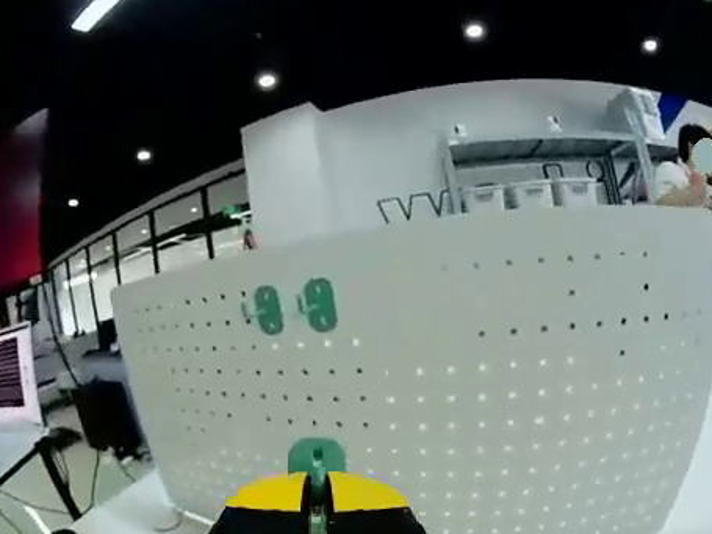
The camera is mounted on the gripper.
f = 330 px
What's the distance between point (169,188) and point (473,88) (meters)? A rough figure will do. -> 3.84 meters
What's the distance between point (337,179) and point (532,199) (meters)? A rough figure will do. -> 1.61 meters
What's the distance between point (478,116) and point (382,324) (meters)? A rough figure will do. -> 2.75 meters
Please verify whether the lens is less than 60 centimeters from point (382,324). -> yes
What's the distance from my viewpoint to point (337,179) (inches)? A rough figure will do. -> 110 inches
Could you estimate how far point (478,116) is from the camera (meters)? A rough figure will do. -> 2.45 meters
